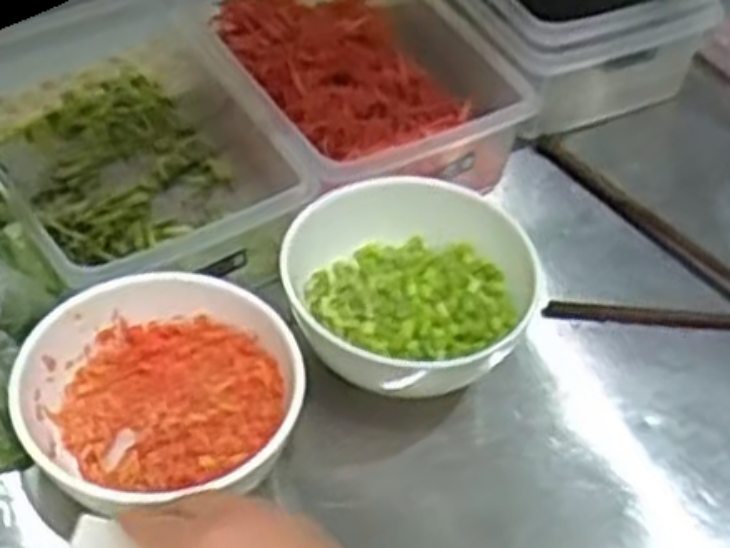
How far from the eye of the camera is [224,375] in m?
0.566

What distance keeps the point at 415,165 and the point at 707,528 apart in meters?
0.274

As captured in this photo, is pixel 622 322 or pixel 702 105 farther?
pixel 702 105

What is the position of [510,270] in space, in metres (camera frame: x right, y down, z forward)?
(0.080, -0.001, 0.634)

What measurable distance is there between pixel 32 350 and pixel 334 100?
31.1cm

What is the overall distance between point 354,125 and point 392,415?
232mm

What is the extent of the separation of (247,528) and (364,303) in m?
0.221

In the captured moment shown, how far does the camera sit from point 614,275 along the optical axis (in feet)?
2.437

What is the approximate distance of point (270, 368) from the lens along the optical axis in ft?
1.857

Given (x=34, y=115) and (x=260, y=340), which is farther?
(x=34, y=115)

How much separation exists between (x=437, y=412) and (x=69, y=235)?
242 millimetres

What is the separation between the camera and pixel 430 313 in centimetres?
61.2

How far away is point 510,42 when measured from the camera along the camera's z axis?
0.730 metres

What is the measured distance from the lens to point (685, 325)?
672 millimetres

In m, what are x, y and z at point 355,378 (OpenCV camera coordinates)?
(-0.005, 0.057, 0.614)

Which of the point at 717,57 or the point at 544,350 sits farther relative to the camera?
the point at 717,57

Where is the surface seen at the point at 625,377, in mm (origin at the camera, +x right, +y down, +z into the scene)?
(147, 58, 645)

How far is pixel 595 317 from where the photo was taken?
671 millimetres

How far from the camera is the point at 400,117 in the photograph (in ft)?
2.536

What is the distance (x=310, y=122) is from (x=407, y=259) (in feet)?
0.501

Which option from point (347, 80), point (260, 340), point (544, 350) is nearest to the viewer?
point (260, 340)

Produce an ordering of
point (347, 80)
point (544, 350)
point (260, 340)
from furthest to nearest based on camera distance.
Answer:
point (347, 80) > point (544, 350) > point (260, 340)

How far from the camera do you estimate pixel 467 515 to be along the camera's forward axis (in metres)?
0.604
